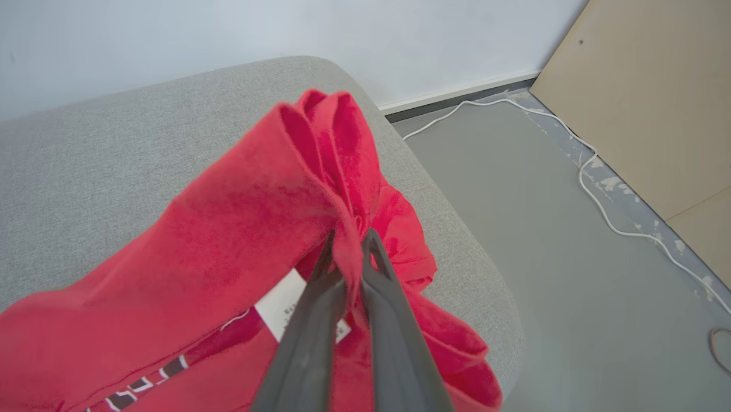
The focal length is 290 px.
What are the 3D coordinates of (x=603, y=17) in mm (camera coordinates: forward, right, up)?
(697, 600, 473)

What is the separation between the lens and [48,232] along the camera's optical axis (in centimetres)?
22.8

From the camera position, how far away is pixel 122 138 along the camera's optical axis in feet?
0.955

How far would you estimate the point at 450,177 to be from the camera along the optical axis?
710 millimetres

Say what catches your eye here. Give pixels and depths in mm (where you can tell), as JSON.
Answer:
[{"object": "garment", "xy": [240, 230]}, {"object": "tan panel", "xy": [661, 84], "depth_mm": 633}, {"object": "white cable", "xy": [582, 176]}, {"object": "grey floor", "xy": [562, 241], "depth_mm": 646}]

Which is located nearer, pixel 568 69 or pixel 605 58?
pixel 605 58

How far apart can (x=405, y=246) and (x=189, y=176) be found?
21.5cm

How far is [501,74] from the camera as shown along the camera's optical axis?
856mm

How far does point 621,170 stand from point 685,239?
218 millimetres

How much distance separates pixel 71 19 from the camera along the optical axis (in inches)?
13.80

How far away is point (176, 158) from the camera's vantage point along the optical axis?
0.932 ft

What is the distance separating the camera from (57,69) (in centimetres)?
38.5

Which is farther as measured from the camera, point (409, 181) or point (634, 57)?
point (634, 57)

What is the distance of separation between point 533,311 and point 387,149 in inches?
18.08

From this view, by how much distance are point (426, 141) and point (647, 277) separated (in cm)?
58.1

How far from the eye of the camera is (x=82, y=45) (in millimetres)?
378

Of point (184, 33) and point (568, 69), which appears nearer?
point (184, 33)

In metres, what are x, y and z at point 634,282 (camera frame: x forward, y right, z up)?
(0.606, 0.579, -0.164)
